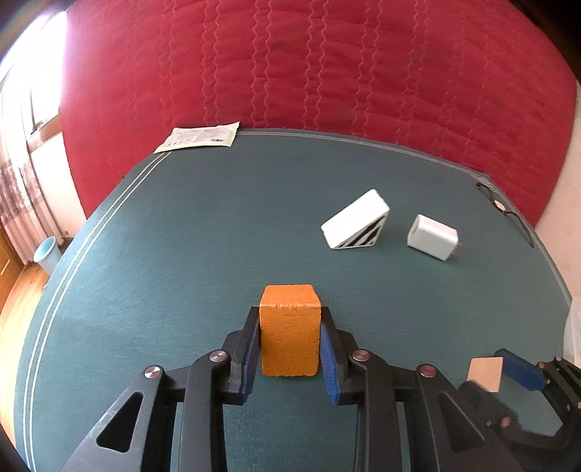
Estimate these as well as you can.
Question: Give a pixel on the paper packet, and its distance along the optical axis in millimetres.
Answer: 200,136, 341 mm

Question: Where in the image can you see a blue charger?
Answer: can't see any blue charger

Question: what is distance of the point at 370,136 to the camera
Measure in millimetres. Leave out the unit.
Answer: 392

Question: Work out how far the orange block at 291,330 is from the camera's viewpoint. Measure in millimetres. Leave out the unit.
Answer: 107

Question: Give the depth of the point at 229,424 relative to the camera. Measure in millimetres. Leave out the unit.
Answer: 93

